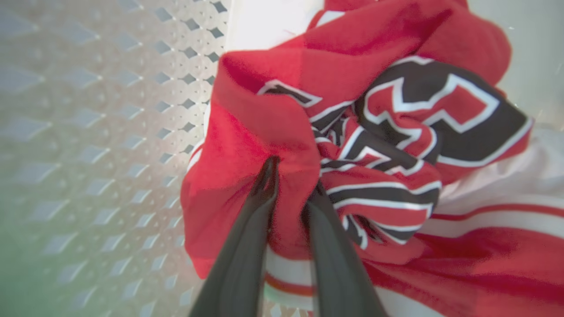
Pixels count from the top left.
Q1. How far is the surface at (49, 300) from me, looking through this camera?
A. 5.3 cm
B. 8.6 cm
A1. B. 8.6 cm

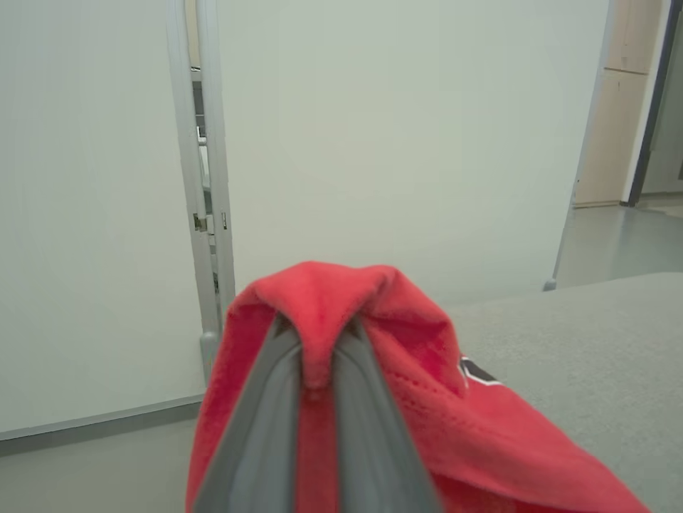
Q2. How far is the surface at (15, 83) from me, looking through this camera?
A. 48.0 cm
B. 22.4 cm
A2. A. 48.0 cm

